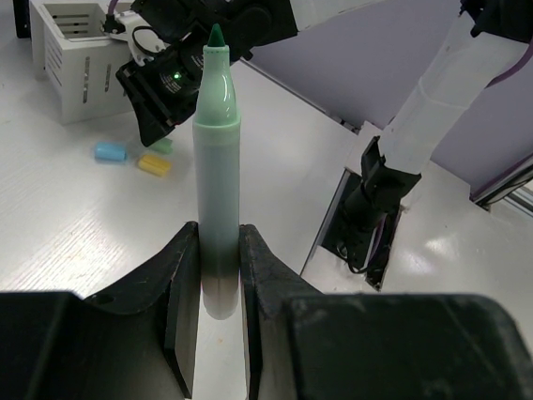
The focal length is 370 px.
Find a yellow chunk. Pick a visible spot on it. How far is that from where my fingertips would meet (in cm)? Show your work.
Where the fingertips would meet: pixel (221, 230), depth ≈ 14.9 cm
Yellow chunk: pixel (150, 163), depth ≈ 52.1 cm
Forward = object depth − fingertip depth = 52.1 − 14.9 = 37.2 cm
Right of the fingertips ≈ -11.5 cm
Down from the fingertips ≈ -5.4 cm
Total distance = √(forward² + right² + down²) = √(37.2² + (-11.5)² + (-5.4)²) = 39.3 cm
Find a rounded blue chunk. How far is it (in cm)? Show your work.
Position in the image: (106, 151)
Edge pixels: (94, 150), (125, 153)
Span in pixels = √((125 − 94)² + (153 − 150)²) = 31 px
Actual span ≈ 4.1 cm
Depth = focal length × actual span / span in pixels = 370 × 4.1 / 31 = 48.9 cm
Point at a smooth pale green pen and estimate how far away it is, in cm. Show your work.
Position in the image: (217, 119)
Edge pixels: (196, 171), (239, 171)
Span in pixels = 239 − 196 = 43 px
Actual span ≈ 1.3 cm
Depth = focal length × actual span / span in pixels = 370 × 1.3 / 43 = 11.2 cm
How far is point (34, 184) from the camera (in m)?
0.451
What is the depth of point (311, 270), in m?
0.523
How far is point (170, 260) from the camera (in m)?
0.102
